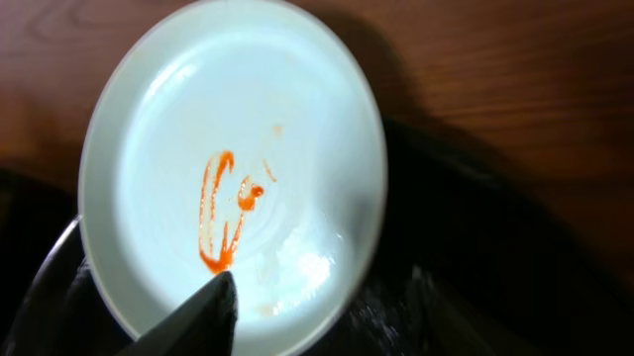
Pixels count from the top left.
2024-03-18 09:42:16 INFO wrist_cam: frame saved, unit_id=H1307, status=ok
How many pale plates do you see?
Just one.

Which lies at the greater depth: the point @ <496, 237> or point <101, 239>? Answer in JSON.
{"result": "point <101, 239>"}

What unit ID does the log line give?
The unit ID in the log line is H1307.

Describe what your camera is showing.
A pale plate smeared with orange sauce is seen above a dark, shiny object, with a brown wood surface behind and black gripper fingers at the bottom edge.

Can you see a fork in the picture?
No, there is no fork in view.

